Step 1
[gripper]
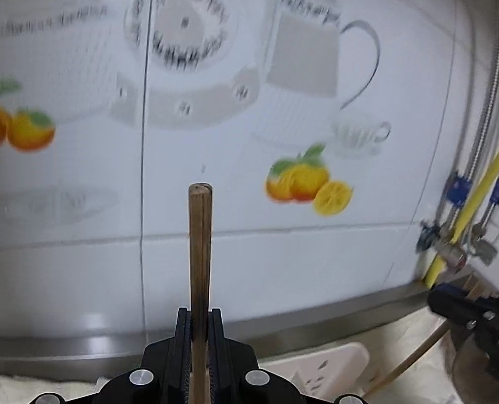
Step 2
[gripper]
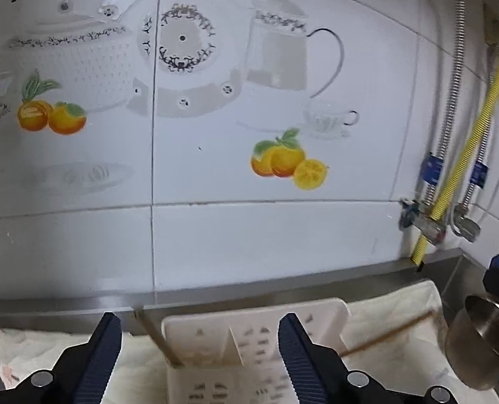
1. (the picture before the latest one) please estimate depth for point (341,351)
Approx. 25.7 centimeters.
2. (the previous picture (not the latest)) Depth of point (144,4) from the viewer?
Approx. 15.7 centimeters.
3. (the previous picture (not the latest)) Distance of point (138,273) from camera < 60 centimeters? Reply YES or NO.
YES.
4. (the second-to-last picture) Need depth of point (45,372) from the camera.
Approx. 20.5 centimeters.
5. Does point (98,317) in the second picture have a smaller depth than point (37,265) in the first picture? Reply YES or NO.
NO.
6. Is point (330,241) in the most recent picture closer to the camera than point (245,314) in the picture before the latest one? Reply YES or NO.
NO.
